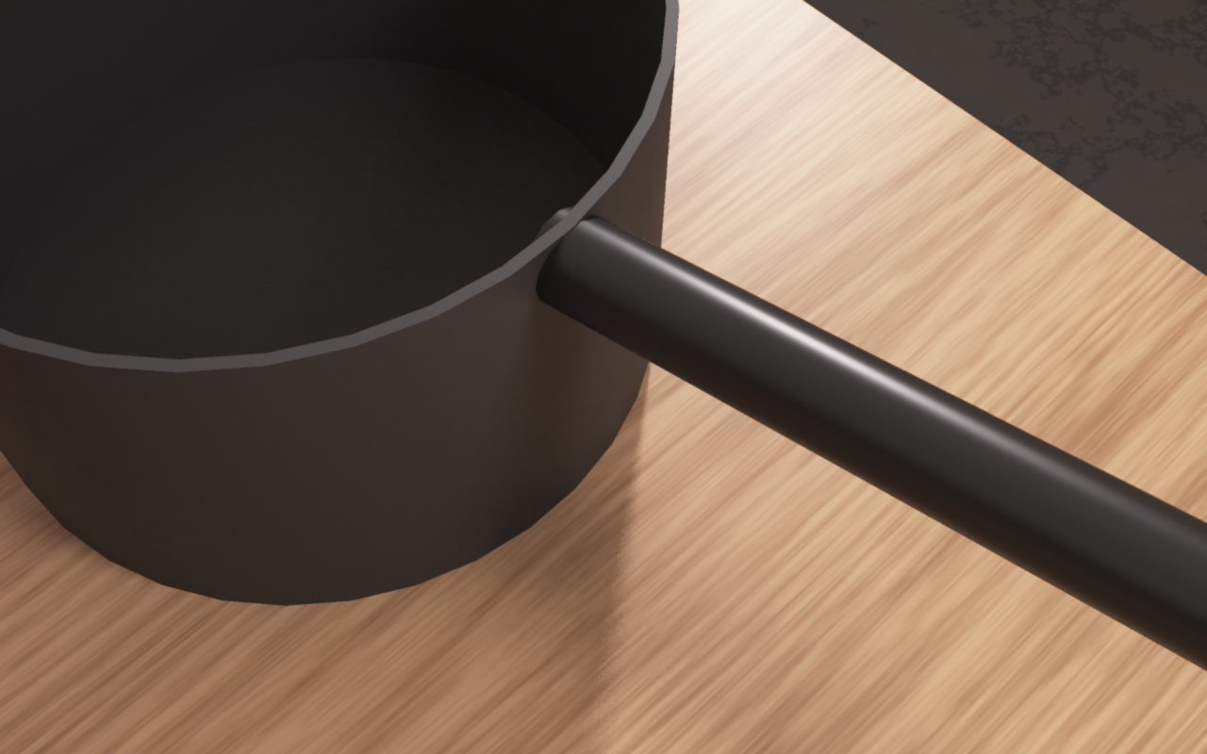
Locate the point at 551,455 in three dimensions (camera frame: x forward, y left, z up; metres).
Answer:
(0.390, 0.013, -0.020)

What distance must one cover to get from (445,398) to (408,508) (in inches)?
1.73

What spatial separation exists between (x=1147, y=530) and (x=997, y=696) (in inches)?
5.56

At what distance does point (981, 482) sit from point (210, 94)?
12.35 inches

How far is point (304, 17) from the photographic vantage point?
0.48m

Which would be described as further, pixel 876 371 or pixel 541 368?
pixel 541 368

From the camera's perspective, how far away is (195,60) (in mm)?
485

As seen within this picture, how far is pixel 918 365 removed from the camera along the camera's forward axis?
1.437 ft

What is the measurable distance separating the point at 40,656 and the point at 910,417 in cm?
23.8

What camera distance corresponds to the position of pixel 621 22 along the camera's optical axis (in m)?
0.41

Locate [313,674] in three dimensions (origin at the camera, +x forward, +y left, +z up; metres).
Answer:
(0.389, 0.073, -0.075)

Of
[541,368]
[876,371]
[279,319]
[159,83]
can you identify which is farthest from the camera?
[159,83]

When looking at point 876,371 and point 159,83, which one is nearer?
point 876,371

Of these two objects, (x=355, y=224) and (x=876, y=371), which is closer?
(x=876, y=371)

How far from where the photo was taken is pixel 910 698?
0.38 m

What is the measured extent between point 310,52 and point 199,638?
7.85 inches

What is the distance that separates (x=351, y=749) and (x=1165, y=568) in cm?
20.8

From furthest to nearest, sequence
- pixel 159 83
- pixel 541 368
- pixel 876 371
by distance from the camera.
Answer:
1. pixel 159 83
2. pixel 541 368
3. pixel 876 371

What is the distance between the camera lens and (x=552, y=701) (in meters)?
0.39

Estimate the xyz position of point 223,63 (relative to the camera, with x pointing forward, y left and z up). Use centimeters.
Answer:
(49.0, 12.1, 9.9)

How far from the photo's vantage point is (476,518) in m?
0.39

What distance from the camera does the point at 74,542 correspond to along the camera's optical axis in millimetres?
410

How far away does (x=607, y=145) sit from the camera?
1.518 ft
